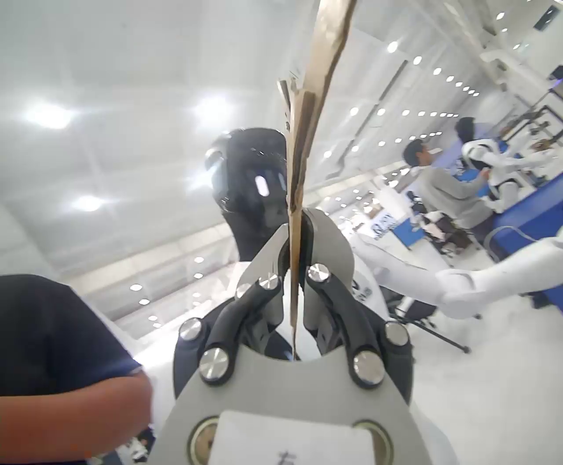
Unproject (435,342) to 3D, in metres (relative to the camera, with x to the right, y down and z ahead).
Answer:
(1.432, 1.257, 2.108)

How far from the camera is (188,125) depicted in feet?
10.849

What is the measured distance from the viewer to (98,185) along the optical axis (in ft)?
10.356

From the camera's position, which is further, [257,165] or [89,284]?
[89,284]

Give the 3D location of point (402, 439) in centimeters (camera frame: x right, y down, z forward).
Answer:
(2.4, 5.0, 4.4)

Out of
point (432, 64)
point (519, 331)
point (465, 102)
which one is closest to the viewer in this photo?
point (519, 331)

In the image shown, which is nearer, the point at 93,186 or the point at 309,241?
the point at 309,241

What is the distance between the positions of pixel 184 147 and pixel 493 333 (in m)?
4.577

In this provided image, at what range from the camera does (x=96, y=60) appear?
2.153 meters

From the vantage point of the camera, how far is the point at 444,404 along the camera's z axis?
4.653 ft

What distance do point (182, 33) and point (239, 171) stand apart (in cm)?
330.8

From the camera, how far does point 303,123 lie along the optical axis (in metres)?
0.076

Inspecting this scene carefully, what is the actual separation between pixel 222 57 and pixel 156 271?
15.266ft

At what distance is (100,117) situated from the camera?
2.573 m

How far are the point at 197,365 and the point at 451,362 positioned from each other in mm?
2456

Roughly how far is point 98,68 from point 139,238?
3240 mm

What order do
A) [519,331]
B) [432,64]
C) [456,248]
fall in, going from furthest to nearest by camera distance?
[432,64] → [456,248] → [519,331]

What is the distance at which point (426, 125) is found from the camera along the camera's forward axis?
6623 mm

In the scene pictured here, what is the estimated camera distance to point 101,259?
4.177 metres

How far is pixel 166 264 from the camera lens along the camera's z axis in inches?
191.41

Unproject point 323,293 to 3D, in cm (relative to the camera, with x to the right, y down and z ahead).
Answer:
(1.1, 2.8, 8.0)

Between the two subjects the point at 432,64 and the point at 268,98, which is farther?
the point at 432,64

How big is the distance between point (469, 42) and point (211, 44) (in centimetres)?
648.1
